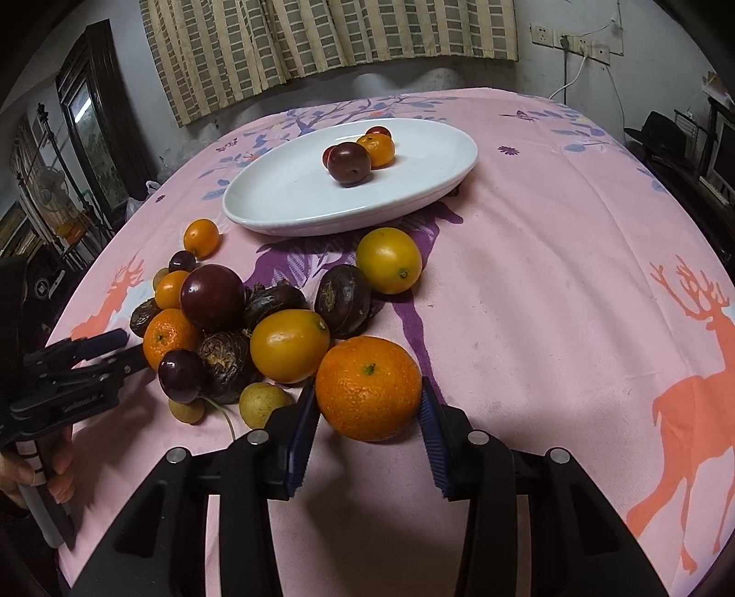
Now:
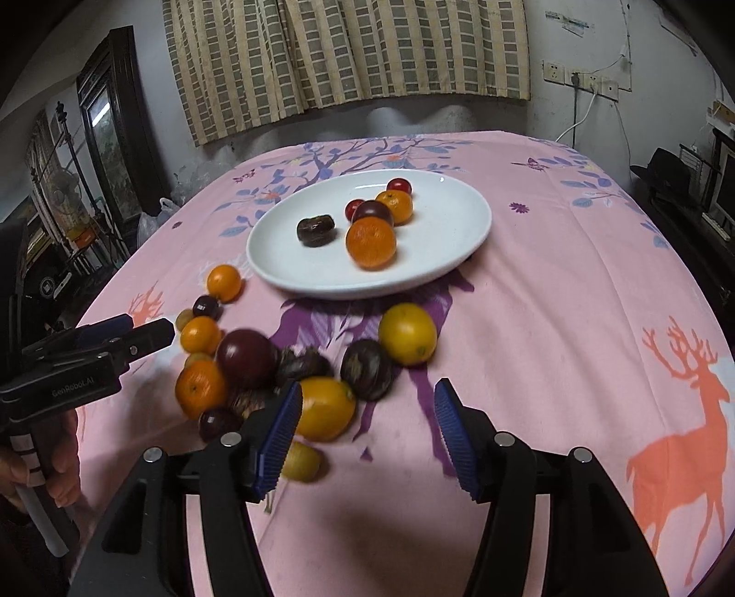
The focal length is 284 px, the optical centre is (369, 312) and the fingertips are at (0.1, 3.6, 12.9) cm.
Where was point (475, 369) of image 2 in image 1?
[469, 296]
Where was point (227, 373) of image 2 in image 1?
[192, 315]
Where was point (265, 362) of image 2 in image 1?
[232, 298]
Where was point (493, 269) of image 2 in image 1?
[483, 200]
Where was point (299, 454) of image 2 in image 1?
[264, 398]
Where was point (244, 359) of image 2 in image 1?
[208, 295]
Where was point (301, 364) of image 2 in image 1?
[270, 297]
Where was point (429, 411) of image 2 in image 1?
[417, 345]
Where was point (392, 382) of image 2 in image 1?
[373, 312]
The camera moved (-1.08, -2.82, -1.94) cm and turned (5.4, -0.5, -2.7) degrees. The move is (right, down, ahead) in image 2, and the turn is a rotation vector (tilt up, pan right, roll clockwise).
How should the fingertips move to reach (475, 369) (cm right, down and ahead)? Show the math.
Match in image 1: (469, 296)
Lens distortion: too large to triangulate
Depth ≈ 17.2 cm
Right of the camera ≈ 6.9 cm
Down from the camera ≈ 3.7 cm
From the fingertips = (right, down, depth) - fingertips = (6.9, 3.7, 17.2) - (0.1, 3.6, 12.9) = (6.8, 0.1, 4.3) cm
Would the fingertips close on that exact spot? no
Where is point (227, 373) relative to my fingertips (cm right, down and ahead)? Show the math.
Match in image 1: (192, 315)
Lens distortion: too large to triangulate
Depth ≈ 15.8 cm
Right of the camera ≈ -8.9 cm
Down from the camera ≈ 3.8 cm
From the fingertips = (right, down, depth) - fingertips = (-8.9, 3.8, 15.8) - (0.1, 3.6, 12.9) = (-9.0, 0.2, 2.9) cm
Would the fingertips close on that exact spot? no
